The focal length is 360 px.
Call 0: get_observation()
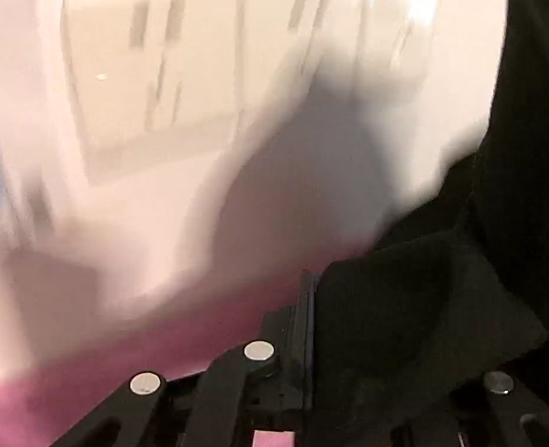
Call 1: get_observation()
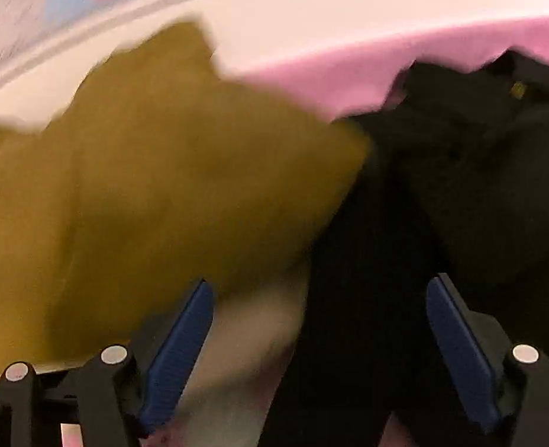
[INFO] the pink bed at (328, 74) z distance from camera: 33.3 cm.
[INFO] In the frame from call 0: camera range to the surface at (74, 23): 12.7 cm.
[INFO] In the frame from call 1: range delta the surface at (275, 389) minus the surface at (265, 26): -13.4 cm.
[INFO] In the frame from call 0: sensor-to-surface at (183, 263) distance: 25.0 cm.
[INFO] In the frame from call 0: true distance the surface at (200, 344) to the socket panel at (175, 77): 21.5 cm.
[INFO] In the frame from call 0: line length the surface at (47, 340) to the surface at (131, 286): 8.3 cm.
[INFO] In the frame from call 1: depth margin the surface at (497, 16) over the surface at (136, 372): 25.2 cm.
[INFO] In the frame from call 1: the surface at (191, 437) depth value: 16.2 cm.
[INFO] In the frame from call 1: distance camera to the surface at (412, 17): 32.0 cm.
